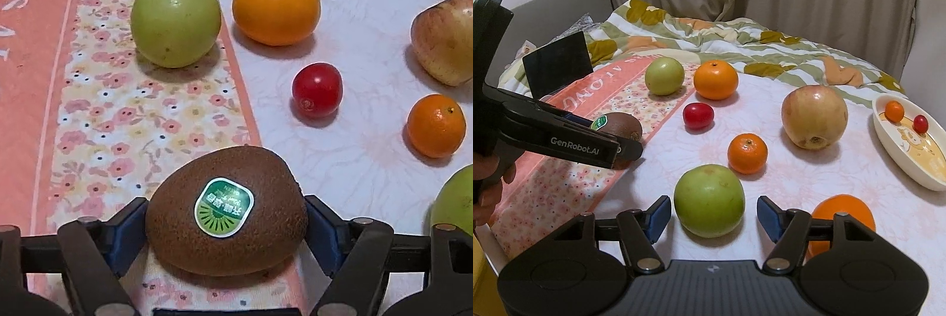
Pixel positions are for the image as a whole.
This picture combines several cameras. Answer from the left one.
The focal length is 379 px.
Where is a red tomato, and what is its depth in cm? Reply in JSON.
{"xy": [317, 89], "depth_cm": 20.0}
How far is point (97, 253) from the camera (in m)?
0.087
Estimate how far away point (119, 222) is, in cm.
11.8
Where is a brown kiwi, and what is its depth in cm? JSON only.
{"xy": [226, 217], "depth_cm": 12.5}
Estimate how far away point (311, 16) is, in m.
0.234
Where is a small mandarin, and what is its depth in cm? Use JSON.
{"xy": [436, 124], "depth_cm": 18.8}
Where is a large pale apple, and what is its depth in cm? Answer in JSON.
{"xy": [456, 37], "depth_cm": 21.0}
